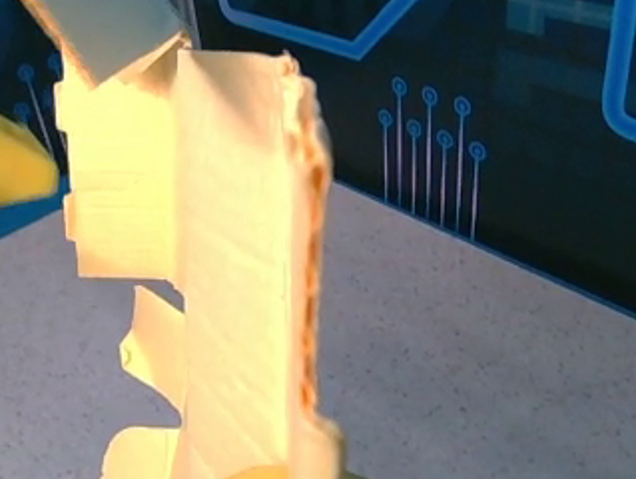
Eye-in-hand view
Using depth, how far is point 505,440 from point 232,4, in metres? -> 0.569 metres
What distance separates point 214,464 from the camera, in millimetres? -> 123 millimetres
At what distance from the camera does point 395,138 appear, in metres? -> 0.781 metres
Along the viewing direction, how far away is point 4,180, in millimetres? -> 351 millimetres
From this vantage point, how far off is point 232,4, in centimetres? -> 87.9 centimetres
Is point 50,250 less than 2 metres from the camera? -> yes
